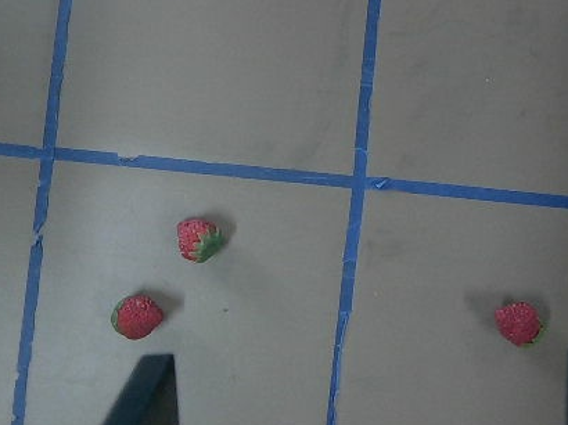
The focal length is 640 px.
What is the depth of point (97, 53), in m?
0.504
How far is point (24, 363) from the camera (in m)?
0.502
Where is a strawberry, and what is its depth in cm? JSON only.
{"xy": [137, 316], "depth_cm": 47.8}
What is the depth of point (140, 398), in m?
0.124
